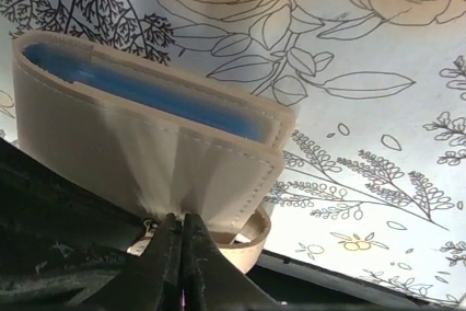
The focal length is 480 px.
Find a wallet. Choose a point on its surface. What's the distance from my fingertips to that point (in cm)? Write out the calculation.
Where the fingertips would meet: pixel (183, 225), depth ≈ 14.9 cm
Wallet: pixel (153, 136), depth ≈ 12.7 cm
Ahead = object depth - fingertip depth = 12.7 - 14.9 = -2.2 cm
Right of the fingertips ≈ -0.8 cm
Down from the fingertips ≈ -2.6 cm
Distance = √(ahead² + right² + down²) = √((-2.2)² + (-0.8)² + (-2.6)²) = 3.5 cm
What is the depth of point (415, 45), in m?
0.105
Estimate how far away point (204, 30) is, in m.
0.116
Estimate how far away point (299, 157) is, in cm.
14.0
